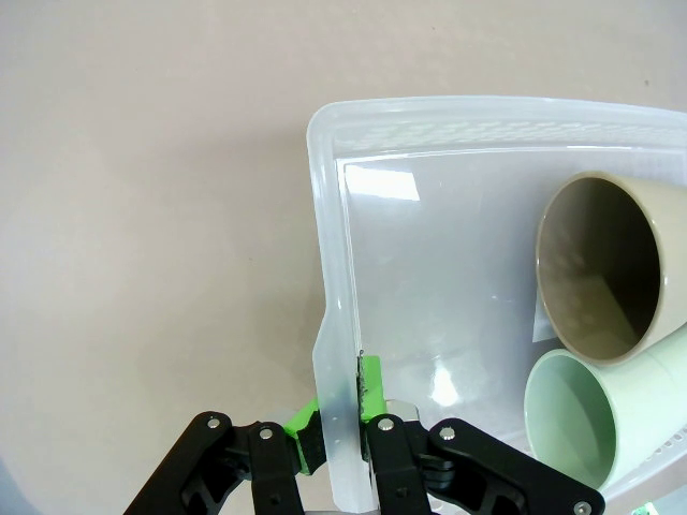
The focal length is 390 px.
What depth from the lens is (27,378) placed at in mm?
261

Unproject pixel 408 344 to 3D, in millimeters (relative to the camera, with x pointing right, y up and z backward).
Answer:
(35, -43, -202)

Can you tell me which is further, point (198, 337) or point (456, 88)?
point (198, 337)

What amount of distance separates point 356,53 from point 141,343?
0.23 meters

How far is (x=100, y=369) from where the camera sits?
0.827 ft

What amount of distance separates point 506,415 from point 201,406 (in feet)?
0.67

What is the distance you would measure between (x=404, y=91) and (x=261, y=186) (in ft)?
0.32

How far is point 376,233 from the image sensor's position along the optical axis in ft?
0.60

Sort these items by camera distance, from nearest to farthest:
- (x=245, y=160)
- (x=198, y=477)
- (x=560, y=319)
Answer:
1. (x=198, y=477)
2. (x=560, y=319)
3. (x=245, y=160)

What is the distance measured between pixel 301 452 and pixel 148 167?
0.19 m

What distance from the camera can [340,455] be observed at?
0.412ft

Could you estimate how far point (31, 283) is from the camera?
24.0 cm

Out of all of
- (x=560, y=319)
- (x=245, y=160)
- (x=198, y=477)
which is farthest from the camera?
(x=245, y=160)

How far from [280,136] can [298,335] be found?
0.12m

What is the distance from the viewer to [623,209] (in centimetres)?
16.5

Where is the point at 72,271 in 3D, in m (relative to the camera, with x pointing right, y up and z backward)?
(-0.196, -0.006, -0.235)

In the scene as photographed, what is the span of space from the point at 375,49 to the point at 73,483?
476mm

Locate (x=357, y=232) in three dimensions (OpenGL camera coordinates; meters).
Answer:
(0.007, 0.014, -0.181)

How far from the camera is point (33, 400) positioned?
26.7 cm

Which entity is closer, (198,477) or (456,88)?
(198,477)

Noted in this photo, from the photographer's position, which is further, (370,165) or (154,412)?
(154,412)

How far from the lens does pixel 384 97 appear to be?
0.20m

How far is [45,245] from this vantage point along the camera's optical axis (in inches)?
9.11
